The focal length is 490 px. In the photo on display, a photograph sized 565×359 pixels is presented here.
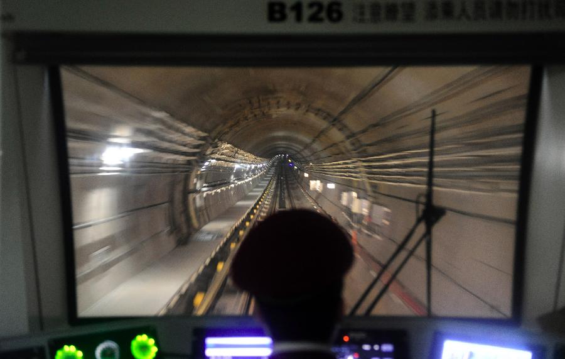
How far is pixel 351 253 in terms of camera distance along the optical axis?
1.78 metres

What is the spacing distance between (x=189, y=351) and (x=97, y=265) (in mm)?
2296

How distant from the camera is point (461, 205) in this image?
180 inches

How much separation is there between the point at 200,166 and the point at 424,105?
24.7 feet

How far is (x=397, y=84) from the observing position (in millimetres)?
4867

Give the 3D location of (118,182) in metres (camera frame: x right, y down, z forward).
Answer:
(-2.02, 0.04, 6.11)

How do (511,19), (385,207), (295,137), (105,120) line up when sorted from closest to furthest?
(511,19) < (105,120) < (385,207) < (295,137)

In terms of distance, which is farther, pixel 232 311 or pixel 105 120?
pixel 232 311

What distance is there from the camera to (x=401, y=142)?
6266 millimetres

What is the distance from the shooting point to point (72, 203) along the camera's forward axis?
347 centimetres

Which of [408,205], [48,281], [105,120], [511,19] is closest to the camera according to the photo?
[511,19]

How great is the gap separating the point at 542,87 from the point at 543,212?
30.1 inches

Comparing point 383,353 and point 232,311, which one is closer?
point 383,353

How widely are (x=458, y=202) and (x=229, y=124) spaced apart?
5.84m

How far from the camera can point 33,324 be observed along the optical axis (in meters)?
3.02

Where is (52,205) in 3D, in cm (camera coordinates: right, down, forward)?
(-149, 17, 320)

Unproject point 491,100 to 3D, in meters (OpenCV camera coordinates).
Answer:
(1.66, -0.62, 3.92)

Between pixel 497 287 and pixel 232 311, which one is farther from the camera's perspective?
pixel 232 311

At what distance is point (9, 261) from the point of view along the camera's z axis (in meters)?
2.90

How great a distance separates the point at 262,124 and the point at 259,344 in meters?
9.56

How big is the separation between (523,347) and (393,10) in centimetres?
196

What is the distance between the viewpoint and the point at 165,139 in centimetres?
768

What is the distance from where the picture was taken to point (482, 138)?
14.1ft
